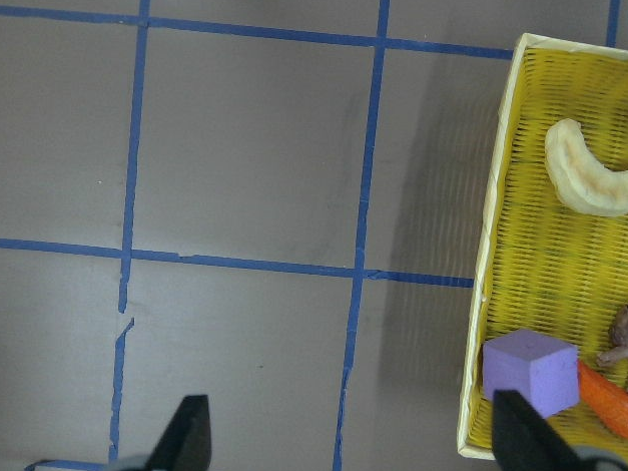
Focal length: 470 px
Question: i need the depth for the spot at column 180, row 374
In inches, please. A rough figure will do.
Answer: 19 inches

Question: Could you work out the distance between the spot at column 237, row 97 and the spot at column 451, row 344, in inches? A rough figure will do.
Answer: 13 inches

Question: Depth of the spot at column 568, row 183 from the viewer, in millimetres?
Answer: 438 millimetres

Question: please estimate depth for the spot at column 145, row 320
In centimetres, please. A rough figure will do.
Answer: 49 centimetres

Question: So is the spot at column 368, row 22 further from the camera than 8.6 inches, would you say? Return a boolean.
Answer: True

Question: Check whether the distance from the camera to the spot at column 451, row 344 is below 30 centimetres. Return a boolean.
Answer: False

